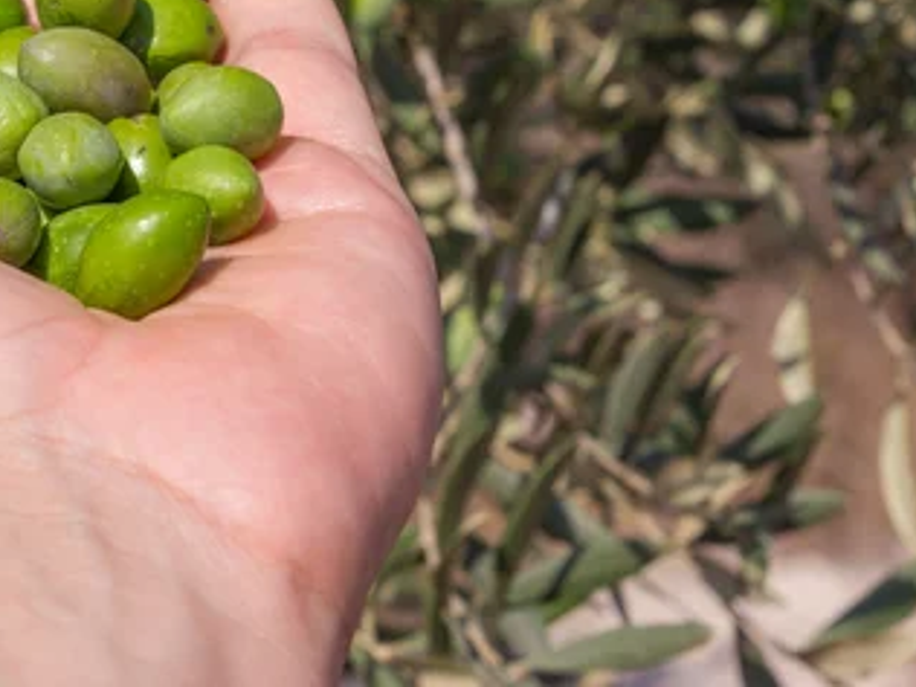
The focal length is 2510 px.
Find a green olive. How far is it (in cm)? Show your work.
Position in the image: (143, 253)
Endpoints: (88, 305), (201, 201)
Size in the image = sqrt((201 - 88)^2 + (305 - 201)^2) = 154 px
Physical size: about 2.1 cm
Distance from the camera = focal length * physical size / size in the image = 2510 * 2.1 / 154 = 34.2 cm
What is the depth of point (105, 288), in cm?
35.0
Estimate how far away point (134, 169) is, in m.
0.388
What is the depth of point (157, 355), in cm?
32.7
